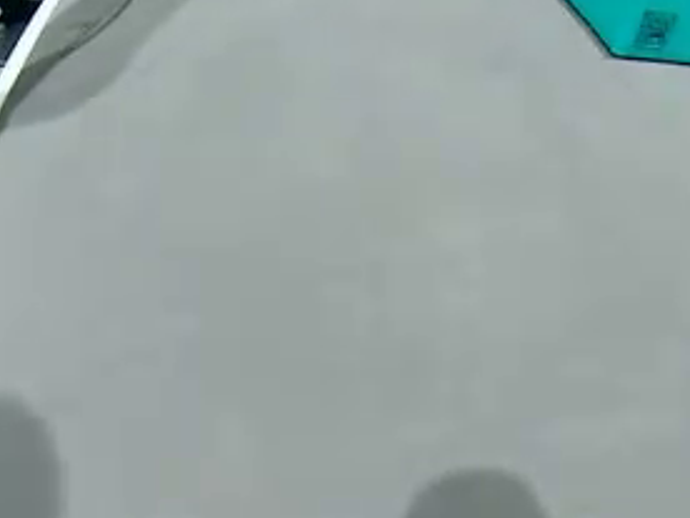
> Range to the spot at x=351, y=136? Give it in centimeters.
38.4
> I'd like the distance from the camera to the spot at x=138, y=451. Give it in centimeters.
26.3
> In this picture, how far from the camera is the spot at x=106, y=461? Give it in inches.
10.3
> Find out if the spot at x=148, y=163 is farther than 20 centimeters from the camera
yes
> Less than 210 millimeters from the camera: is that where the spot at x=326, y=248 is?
no
